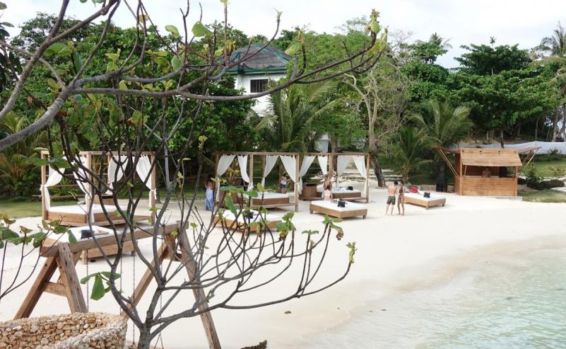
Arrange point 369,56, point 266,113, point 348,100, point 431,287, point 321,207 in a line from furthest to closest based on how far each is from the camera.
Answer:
point 348,100, point 266,113, point 321,207, point 431,287, point 369,56

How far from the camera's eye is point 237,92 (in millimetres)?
19579

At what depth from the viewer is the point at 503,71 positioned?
1221 inches

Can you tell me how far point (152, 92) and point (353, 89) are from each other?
23.9 meters

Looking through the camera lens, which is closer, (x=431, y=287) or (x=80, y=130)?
(x=80, y=130)

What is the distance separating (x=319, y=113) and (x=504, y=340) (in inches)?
545

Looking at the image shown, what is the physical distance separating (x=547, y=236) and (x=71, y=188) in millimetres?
14013

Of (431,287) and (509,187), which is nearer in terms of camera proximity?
(431,287)

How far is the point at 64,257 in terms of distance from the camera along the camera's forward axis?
17.1 feet

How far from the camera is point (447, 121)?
25.8 meters

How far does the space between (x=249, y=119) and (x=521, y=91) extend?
1488 cm

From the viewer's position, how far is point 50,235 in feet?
37.1

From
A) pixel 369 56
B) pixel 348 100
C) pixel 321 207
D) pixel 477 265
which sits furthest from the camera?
pixel 348 100

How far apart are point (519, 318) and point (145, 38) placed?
8319mm

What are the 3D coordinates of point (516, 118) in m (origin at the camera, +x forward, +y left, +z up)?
(28.37, -11.90, 2.88)

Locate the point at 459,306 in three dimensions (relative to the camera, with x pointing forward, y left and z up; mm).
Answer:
(9395, -2993, -2237)

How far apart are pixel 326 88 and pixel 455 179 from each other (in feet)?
24.9

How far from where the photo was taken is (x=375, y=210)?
63.6 feet

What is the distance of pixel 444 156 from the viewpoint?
25.1 metres

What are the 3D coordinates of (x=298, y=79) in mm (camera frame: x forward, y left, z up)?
(2291, -65, 373)

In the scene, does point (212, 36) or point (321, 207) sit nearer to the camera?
point (212, 36)

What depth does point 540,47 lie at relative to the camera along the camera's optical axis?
137 feet

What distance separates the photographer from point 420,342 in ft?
25.2
